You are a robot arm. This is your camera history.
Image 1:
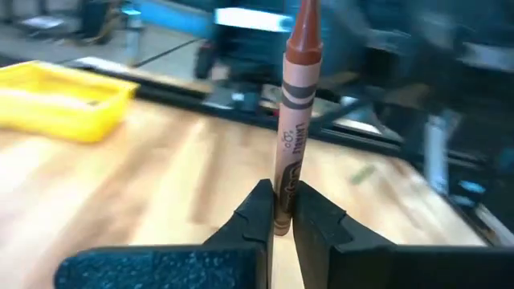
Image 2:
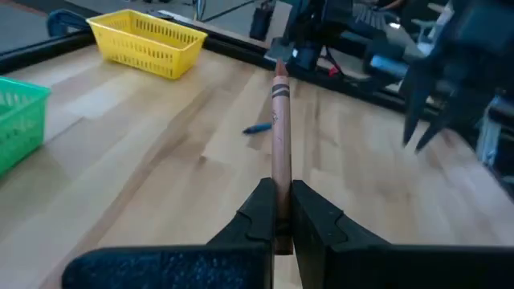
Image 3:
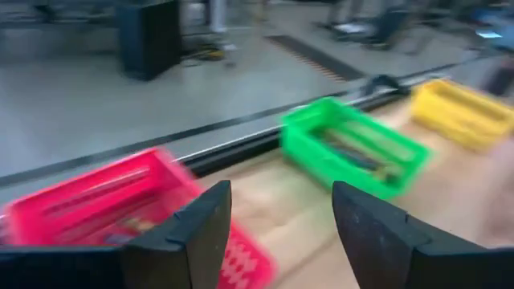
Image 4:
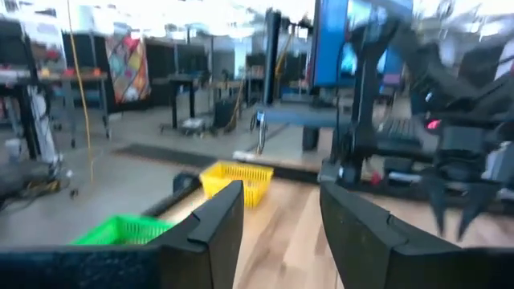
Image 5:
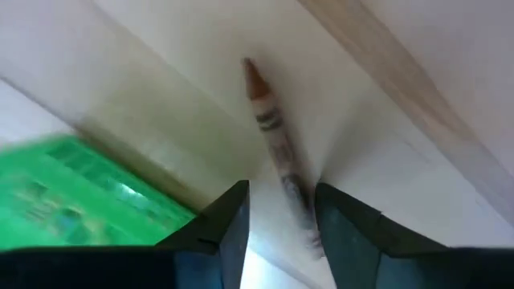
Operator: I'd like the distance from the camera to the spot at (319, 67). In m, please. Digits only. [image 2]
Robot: 0.572
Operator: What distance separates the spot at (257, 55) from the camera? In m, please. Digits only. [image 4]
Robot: 5.031
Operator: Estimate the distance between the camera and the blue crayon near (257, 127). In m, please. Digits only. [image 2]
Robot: 0.373
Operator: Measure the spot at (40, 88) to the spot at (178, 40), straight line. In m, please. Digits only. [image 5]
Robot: 0.067
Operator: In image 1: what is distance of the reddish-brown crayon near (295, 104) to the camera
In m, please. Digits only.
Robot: 0.072
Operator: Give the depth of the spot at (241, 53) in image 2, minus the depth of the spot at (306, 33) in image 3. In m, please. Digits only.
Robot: -3.369
